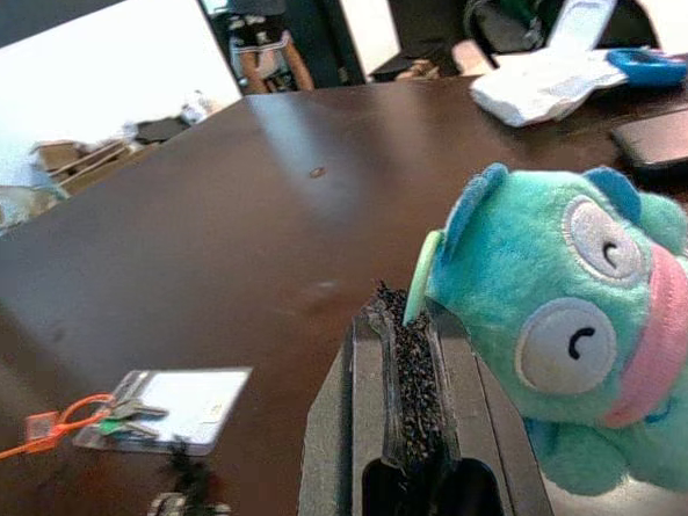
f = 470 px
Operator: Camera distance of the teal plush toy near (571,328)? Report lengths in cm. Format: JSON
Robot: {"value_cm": 10.4}
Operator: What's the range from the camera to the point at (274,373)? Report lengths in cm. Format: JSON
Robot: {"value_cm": 30.8}
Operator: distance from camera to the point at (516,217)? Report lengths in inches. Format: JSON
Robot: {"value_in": 4.3}
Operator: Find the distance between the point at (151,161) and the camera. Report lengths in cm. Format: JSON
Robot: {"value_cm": 90.4}
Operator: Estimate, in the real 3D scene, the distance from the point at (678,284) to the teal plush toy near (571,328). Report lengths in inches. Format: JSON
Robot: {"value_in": 1.2}
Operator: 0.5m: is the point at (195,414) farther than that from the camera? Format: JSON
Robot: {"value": false}
